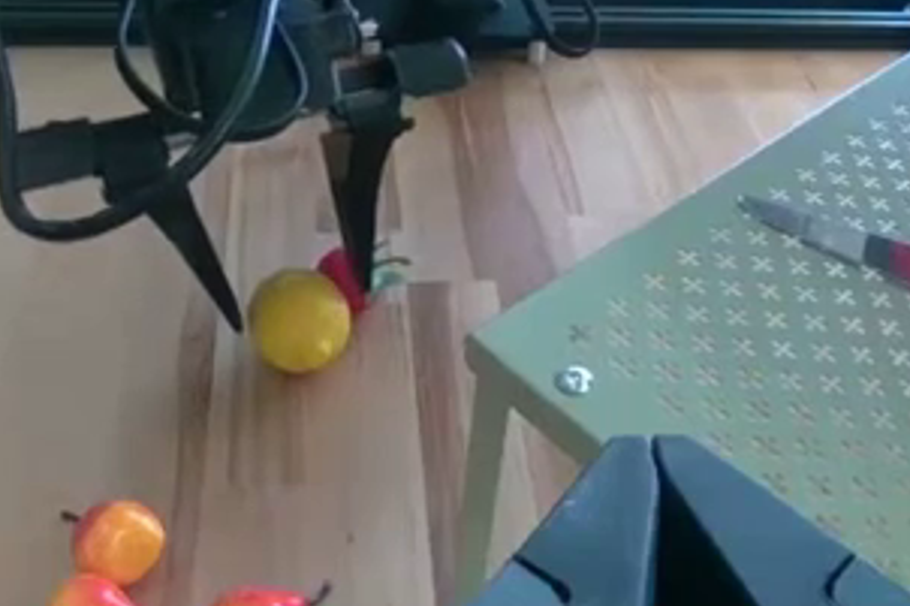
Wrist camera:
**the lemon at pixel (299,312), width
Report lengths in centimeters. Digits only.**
4.1

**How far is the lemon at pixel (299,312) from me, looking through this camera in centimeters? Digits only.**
41.3

